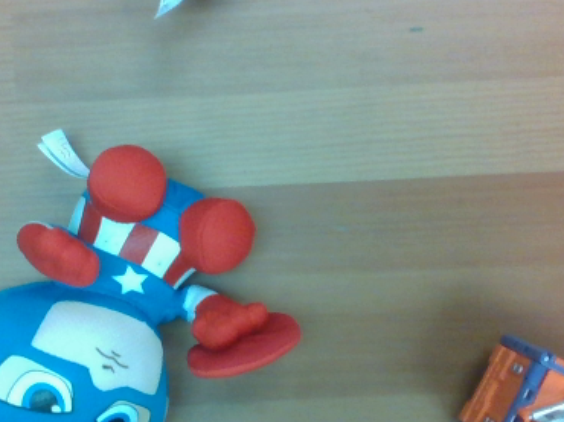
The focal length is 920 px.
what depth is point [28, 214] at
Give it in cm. 42.4 cm.
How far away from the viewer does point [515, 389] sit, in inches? 14.7 in.
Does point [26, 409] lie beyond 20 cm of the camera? Yes.
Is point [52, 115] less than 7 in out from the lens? No.
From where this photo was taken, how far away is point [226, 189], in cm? 43.1 cm.
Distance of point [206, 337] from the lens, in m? 0.385 m.
